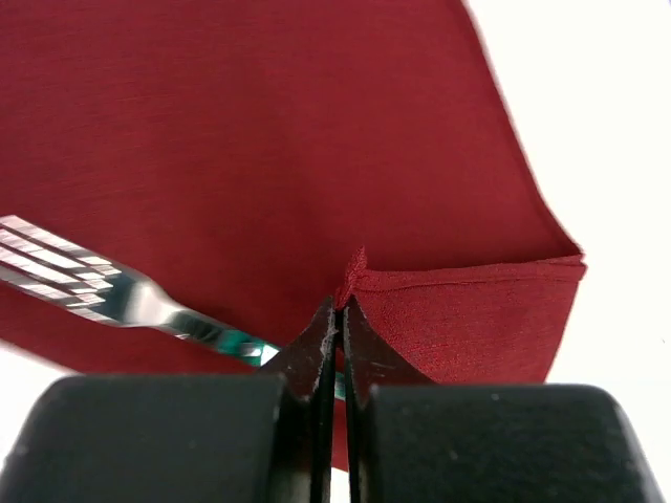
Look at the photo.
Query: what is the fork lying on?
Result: the dark red cloth
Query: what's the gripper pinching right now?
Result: a bit of the dark red cloth
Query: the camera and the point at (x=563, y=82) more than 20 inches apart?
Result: No
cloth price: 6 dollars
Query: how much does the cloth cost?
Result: the cloth costs 6 dollars.
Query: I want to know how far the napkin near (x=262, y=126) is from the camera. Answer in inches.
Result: Around 9.1 inches
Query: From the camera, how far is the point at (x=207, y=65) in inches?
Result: Around 8.9 inches
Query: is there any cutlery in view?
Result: yes, there's some cutlery in view.
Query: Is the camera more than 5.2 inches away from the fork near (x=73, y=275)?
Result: Yes
